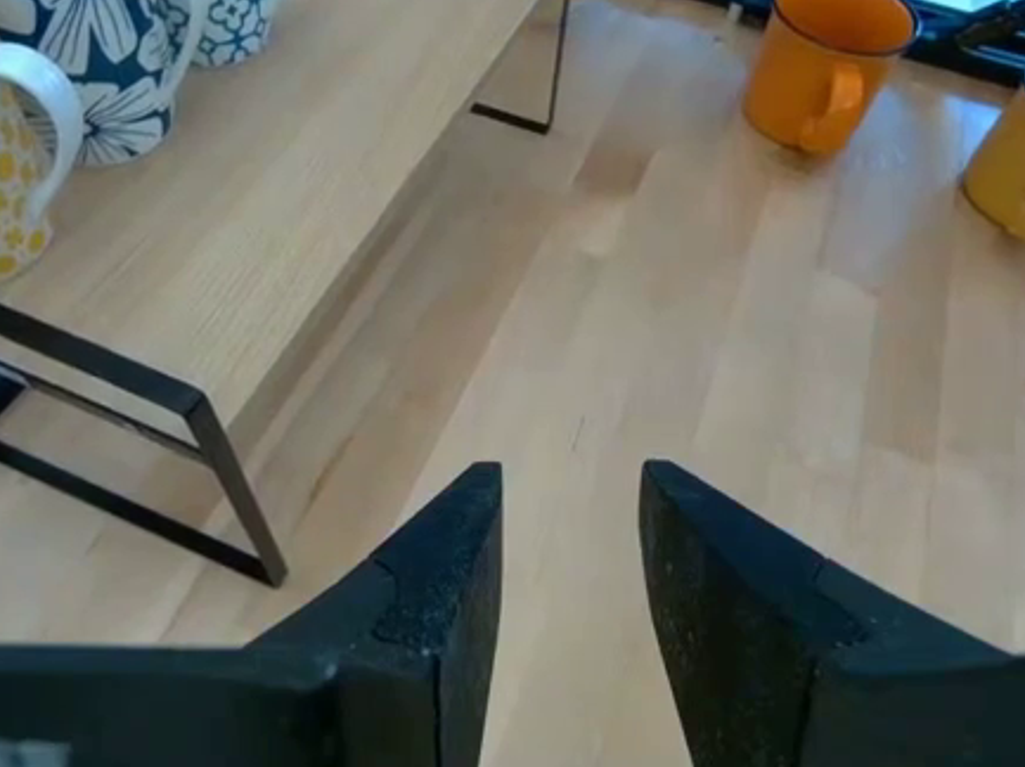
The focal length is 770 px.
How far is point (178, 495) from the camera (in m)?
0.42
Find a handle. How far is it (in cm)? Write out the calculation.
Pixel: (829, 126)
Edge pixels: (817, 150), (857, 67)
Span in the image = sqrt((857 - 817)**2 + (150 - 67)**2) = 92 px
Physical span ~ 6.9 cm
Distance = focal length * physical span / span in the image = 770 * 6.9 / 92 = 57.8 cm
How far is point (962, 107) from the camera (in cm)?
67.8
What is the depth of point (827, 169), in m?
0.62
